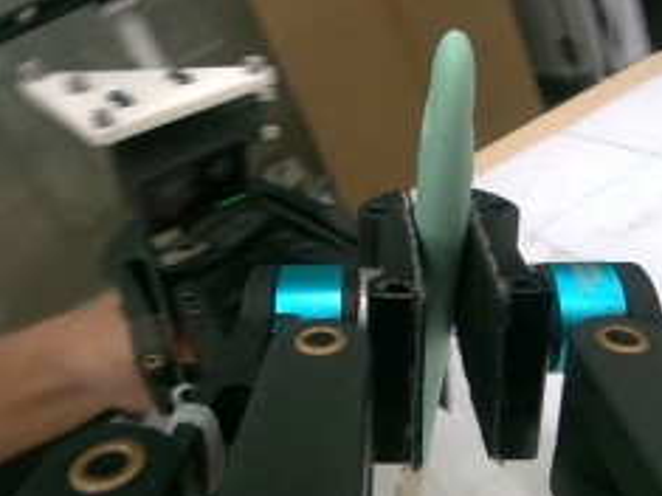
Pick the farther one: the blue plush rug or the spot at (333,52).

I can't tell, because I don't see any blue plush rug.

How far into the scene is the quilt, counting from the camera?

I don't see any quilt in this image.

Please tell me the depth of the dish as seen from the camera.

This photo doesn't show any dish.

